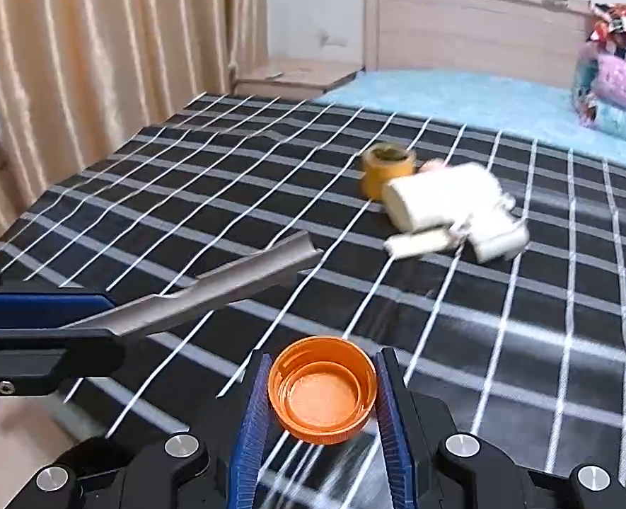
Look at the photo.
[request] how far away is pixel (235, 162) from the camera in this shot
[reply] Somewhere near 48.0 cm.
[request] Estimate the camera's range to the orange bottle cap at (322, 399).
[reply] Somewhere near 11.5 cm.
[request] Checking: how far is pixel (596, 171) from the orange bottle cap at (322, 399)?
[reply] The distance is about 47.9 cm.
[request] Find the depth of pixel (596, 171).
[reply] Roughly 42.9 cm.
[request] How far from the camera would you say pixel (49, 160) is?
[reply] It's 128.9 cm away.
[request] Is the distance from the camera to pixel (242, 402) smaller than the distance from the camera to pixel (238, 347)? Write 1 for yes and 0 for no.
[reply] 1
